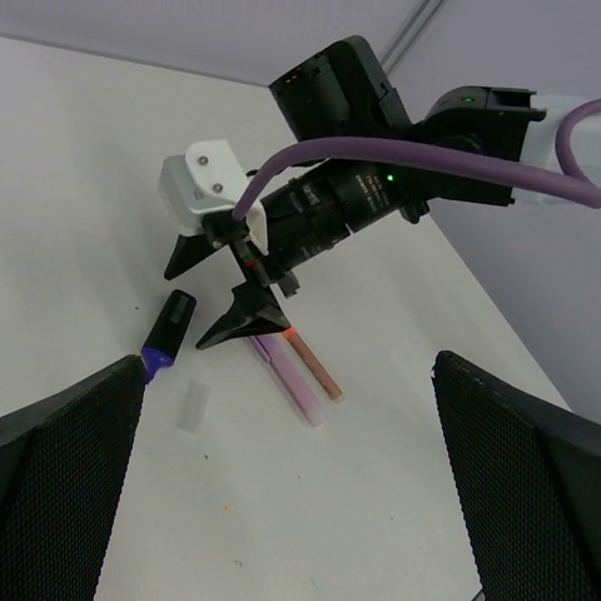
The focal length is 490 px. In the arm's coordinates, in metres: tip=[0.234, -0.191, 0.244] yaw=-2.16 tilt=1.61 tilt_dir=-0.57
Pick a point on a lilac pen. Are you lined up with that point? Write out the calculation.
Lilac pen: at (268, 347)
Going straight down, the gripper lands at: (95, 555)
Gap right in the image ≈ 0.105 m
Gap up in the image ≈ 0.187 m
Image right, in the arm's axes = (cos(yaw), sin(yaw)) = (cos(-2.16), sin(-2.16)) = (-0.556, -0.831)
Image up, in the arm's axes = (-sin(yaw), cos(yaw)) = (0.831, -0.556)
Move = gap right · image right + gap up · image up = 0.105 · (-0.556, -0.831) + 0.187 · (0.831, -0.556) = (0.097, -0.191) m
Target = tip + move = (0.234, -0.191) + (0.097, -0.191) = (0.331, -0.382) m
Length of the move = √(0.097² + (-0.191)²) = 0.214 m
Lined up (within 0.02 m)? 0.214 ≥ 0.02, so no
